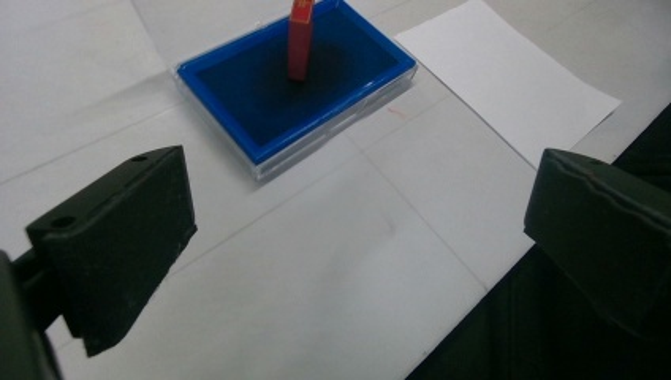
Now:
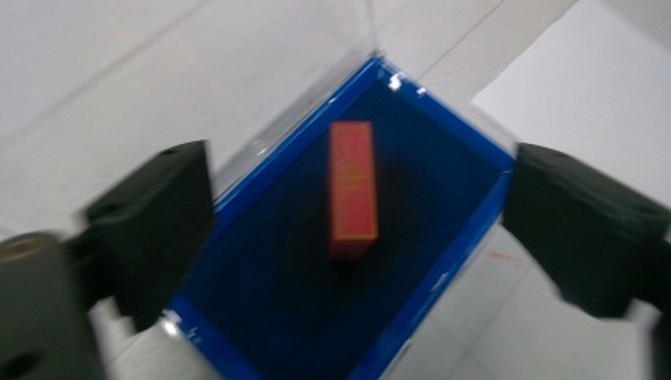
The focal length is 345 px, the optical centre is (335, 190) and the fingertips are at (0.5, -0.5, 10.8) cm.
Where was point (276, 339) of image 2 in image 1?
[249, 108]
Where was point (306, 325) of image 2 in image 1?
[268, 105]
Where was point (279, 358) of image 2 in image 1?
[249, 116]
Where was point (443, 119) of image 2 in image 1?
[370, 31]
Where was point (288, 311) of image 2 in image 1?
[259, 98]
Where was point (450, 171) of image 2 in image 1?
[368, 55]
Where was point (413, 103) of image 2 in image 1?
[353, 21]
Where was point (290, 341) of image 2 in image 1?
[257, 110]
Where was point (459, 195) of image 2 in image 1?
[371, 66]
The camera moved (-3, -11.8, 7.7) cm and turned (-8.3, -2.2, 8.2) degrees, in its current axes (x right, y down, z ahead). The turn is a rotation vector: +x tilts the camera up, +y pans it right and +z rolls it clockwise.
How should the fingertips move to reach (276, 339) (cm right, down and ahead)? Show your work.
In image 1: (249, 108)
Lens distortion: small
With the camera's turn undone = (249, 108) rotated by (8.3, 2.2, -8.2) degrees = (245, 67)
Shift in y = 67 − 339 = -272 px
Pixels from centre = 67 − 190 = -123 px
Depth = (focal length × move down − pixels from centre × move ahead) / shift = (345 × (-11.8) − (-123) × 7.7) / (-272) = (-4071 − (-947.1)) / (-272) = -3123.9 / (-272) = 11.5 cm
Right of the camera = (x − centre x) × depth / focal length = (276 − 335) × 11.5 / 345 = -2.0 cm
Down from the camera = (y − centre y) × depth / focal length = (339 − 190) × 11.5 / 345 = 5.0 cm
From the fingertips = (right, down, depth) − fingertips = (-2.0, 5.0, 11.5) − (0.5, -0.5, 10.8) = (-2.5, 5.5, 0.7) cm
Is that point where the fingertips would close? no
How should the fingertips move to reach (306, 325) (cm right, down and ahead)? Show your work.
In image 1: (268, 105)
Lens distortion: small
With the camera's turn undone = (268, 105) rotated by (8.3, 2.2, -8.2) degrees = (263, 61)
Shift in y = 61 − 325 = -264 px
Pixels from centre = 61 − 190 = -129 px
Depth = (focal length × move down − pixels from centre × move ahead) / shift = (345 × (-11.8) − (-129) × 7.7) / (-264) = (-4071 − (-993.3)) / (-264) = -3077.7 / (-264) = 11.7 cm
Right of the camera = (x − centre x) × depth / focal length = (306 − 335) × 11.7 / 345 = -1.0 cm
Down from the camera = (y − centre y) × depth / focal length = (325 − 190) × 11.7 / 345 = 4.6 cm
From the fingertips = (right, down, depth) − fingertips = (-1.0, 4.6, 11.7) − (0.5, -0.5, 10.8) = (-1.5, 5.1, 0.9) cm
Is that point where the fingertips would close? no
